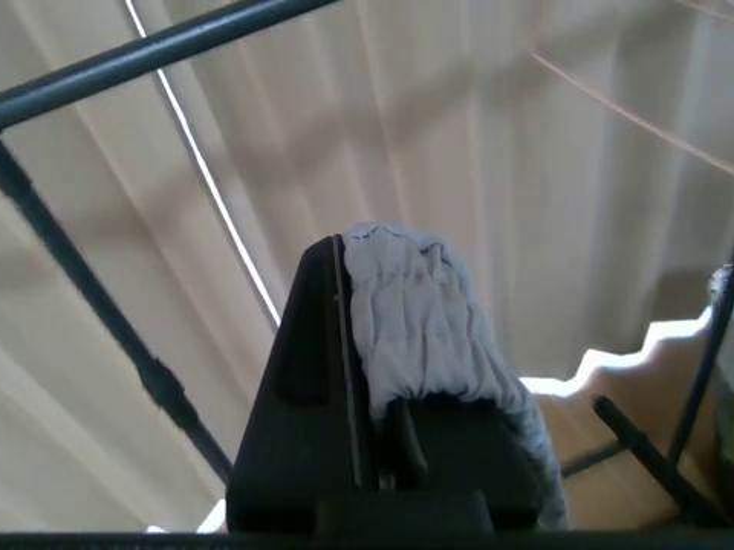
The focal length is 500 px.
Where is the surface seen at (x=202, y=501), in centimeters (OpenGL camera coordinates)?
(-38.9, -53.6, -114.1)

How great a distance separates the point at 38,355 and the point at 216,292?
0.294m

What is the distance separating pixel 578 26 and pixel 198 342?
2.512 ft

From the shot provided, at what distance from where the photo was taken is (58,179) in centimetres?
59.6

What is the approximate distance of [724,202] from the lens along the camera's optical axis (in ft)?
3.446

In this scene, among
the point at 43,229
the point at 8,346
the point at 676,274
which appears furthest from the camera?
the point at 676,274

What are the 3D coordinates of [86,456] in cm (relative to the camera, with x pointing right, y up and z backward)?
(-54.1, -35.0, -90.6)

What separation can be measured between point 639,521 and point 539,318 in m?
0.439

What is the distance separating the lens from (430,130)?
2.410 ft

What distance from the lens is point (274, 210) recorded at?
2.397ft

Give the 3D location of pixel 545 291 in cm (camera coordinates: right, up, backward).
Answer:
(35.6, -3.1, -105.1)

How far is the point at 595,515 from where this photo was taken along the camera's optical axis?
1.065 m

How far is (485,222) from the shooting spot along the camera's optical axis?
847mm

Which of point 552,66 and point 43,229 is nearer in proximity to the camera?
point 43,229

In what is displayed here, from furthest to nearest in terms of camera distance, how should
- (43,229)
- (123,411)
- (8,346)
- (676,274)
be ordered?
(676,274) → (123,411) → (8,346) → (43,229)

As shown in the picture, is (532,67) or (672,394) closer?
(532,67)

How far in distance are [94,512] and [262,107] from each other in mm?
950

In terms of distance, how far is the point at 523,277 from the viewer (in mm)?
1019

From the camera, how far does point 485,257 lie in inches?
35.10

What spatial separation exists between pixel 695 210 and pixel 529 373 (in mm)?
484

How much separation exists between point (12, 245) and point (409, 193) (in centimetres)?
57.7

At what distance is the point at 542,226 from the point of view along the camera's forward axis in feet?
3.094

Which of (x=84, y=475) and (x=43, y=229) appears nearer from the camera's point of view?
(x=43, y=229)
